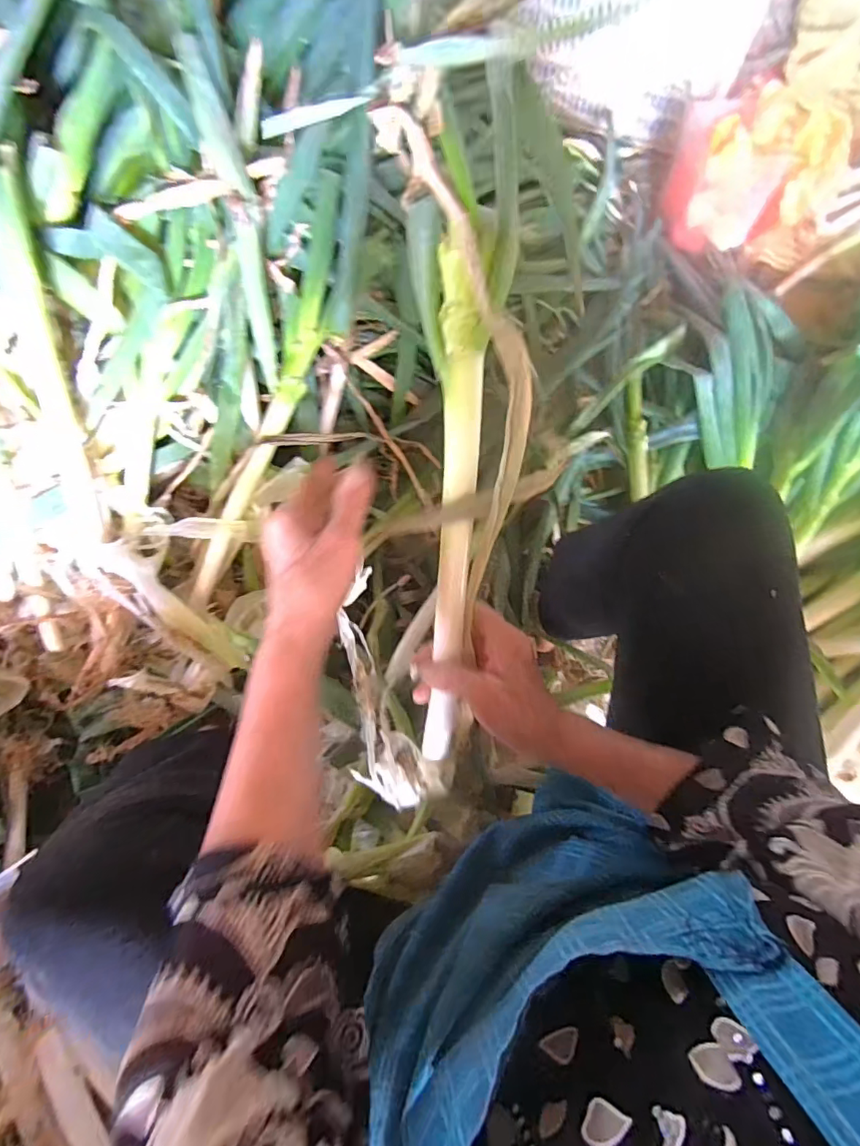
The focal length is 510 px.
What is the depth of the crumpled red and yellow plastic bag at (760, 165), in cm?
86.0
